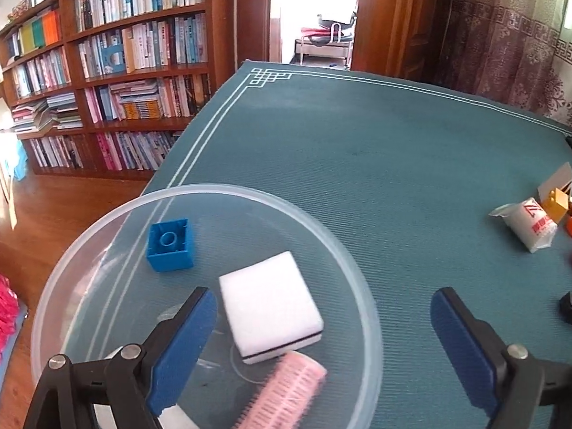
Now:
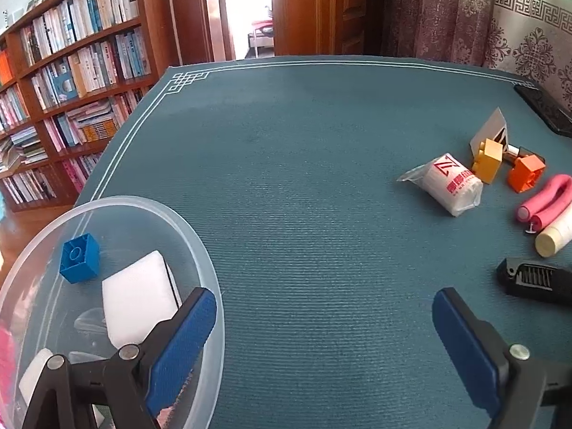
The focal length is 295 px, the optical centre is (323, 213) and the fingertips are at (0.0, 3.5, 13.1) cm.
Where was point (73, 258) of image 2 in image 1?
[166, 244]
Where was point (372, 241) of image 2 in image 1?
[471, 266]
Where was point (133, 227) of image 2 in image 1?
[238, 219]
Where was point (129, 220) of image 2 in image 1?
[234, 211]
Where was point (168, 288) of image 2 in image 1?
[307, 294]
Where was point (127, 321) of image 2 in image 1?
[255, 324]
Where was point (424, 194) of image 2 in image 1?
[508, 230]
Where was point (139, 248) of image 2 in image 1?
[241, 243]
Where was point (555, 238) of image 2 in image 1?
out of view
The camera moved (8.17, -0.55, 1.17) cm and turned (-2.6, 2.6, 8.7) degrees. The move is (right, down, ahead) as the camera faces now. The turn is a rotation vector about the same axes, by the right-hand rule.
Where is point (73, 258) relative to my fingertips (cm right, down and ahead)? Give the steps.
Same point in image 1: (166, 244)
Lens distortion: too large to triangulate
Estimated depth ≈ 17.4 cm
Right of the camera ≈ -20.4 cm
Down from the camera ≈ 3.6 cm
From the fingertips = (right, down, depth) − fingertips = (-20.4, 3.6, 17.4) − (0.0, 3.5, 13.1) = (-20.4, 0.1, 4.3) cm
If I closed now, would that point be between the fingertips? no
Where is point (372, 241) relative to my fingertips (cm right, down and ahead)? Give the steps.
Same point in image 1: (471, 266)
Lens distortion: too large to triangulate
Estimated depth ≈ 21.6 cm
Right of the camera = (x − centre x) × depth / focal length = (372 − 323) × 21.6 / 295 = 3.6 cm
Down from the camera = (y − centre y) × depth / focal length = (241 − 213) × 21.6 / 295 = 2.1 cm
From the fingertips = (right, down, depth) − fingertips = (3.6, 2.1, 21.6) − (0.0, 3.5, 13.1) = (3.6, -1.4, 8.5) cm
If I closed now, would that point be between the fingertips? no
